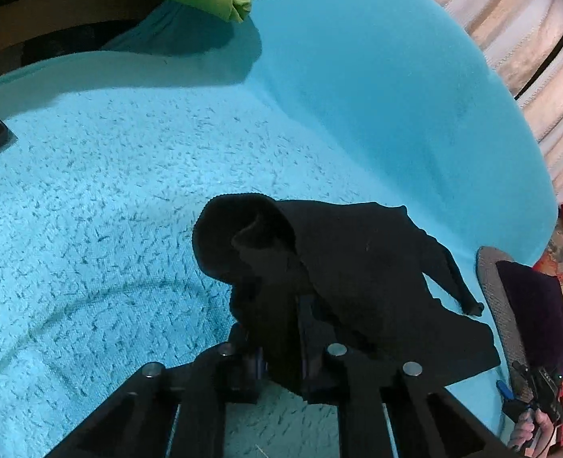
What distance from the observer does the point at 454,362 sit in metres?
0.21

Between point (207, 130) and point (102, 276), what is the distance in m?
0.19

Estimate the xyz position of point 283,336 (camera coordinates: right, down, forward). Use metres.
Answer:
(0.001, 0.049, 0.106)

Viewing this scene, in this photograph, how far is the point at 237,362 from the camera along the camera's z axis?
75 mm

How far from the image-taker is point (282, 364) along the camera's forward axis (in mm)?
101

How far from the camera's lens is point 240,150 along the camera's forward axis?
0.25m

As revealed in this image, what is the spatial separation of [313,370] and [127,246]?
4.49 inches

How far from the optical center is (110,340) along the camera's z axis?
0.286ft

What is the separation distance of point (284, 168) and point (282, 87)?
268 mm

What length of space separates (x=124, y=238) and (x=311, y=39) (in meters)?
0.48

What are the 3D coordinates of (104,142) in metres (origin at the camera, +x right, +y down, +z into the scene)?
(-0.138, -0.069, 0.150)

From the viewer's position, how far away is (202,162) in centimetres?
19.8

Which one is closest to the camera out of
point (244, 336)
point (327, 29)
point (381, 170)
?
point (244, 336)

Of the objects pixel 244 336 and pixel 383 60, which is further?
pixel 383 60

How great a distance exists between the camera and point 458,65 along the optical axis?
1.176ft

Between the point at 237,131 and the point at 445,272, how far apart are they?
1.260 feet

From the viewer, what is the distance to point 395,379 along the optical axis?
0.06 metres

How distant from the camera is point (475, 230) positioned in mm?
550

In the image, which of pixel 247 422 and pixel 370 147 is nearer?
pixel 247 422

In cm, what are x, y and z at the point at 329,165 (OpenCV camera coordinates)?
(7.4, -9.9, 37.2)

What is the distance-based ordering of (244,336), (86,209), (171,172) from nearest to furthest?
(244,336) → (86,209) → (171,172)

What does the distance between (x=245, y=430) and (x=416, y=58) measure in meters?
0.62

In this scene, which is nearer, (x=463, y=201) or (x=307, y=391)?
(x=307, y=391)
